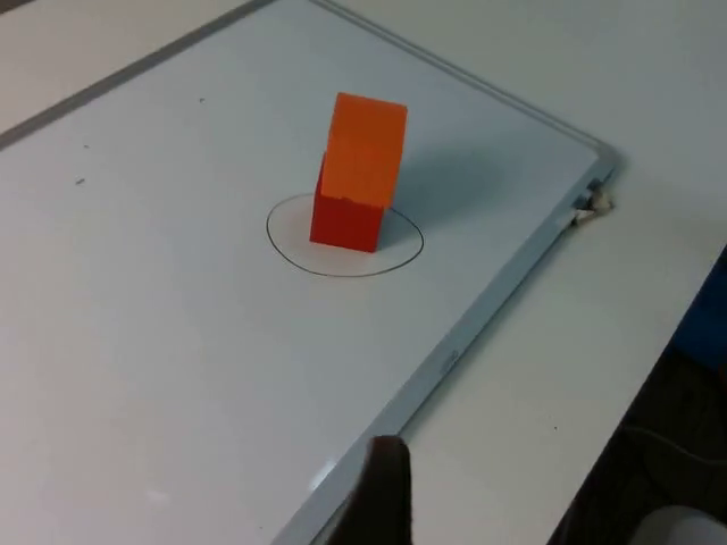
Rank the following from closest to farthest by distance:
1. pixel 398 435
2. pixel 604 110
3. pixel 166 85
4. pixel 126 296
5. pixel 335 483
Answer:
pixel 335 483, pixel 398 435, pixel 126 296, pixel 166 85, pixel 604 110

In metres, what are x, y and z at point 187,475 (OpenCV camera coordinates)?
(-0.103, 0.109, 0.402)

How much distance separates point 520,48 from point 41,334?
54.2cm

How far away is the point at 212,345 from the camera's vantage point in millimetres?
457

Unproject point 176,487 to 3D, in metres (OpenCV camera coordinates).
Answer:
(-0.108, 0.115, 0.396)

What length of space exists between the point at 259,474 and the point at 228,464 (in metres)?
0.019

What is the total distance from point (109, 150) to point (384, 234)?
0.757 ft

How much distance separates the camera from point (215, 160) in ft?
1.854

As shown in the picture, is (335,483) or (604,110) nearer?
(335,483)

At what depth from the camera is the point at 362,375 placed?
457 mm

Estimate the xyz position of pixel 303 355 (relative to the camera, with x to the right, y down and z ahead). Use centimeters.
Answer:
(-4.2, 4.7, 46.0)

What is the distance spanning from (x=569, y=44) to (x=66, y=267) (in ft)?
1.815

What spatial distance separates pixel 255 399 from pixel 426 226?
199 millimetres

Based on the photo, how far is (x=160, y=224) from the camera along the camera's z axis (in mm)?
516

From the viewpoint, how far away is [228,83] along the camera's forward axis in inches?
24.89

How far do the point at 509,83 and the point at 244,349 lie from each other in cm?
40.1

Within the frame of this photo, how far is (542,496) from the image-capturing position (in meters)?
0.423

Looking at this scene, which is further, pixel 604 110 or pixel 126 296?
pixel 604 110

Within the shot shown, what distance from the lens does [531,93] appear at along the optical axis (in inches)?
26.91

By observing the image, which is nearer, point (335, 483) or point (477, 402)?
point (335, 483)

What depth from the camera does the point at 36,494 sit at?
0.385m

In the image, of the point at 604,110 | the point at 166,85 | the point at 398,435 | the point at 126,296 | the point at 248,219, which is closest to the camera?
the point at 398,435

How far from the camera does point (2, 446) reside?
0.400m
